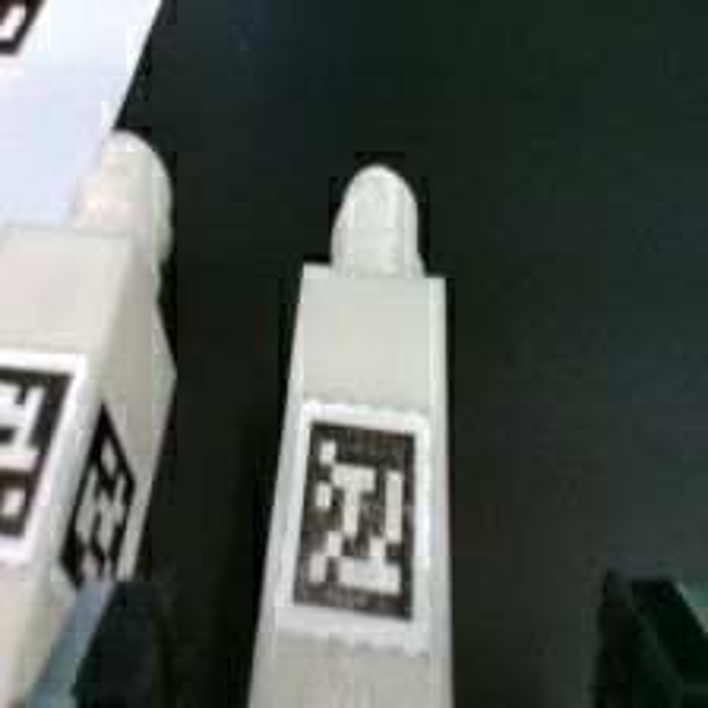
The z-distance from the camera to the spot at pixel [162, 491] is 121 mm.
Seen from the camera, the spot at pixel [178, 251] lies further off than the spot at pixel [494, 659] by about 43 mm.
Between the spot at pixel [244, 178] and the spot at pixel [557, 425], the one that lies farther from the camera is the spot at pixel [244, 178].
The distance separating the spot at pixel [494, 659] and the spot at pixel [143, 197] is roughly 103 mm.
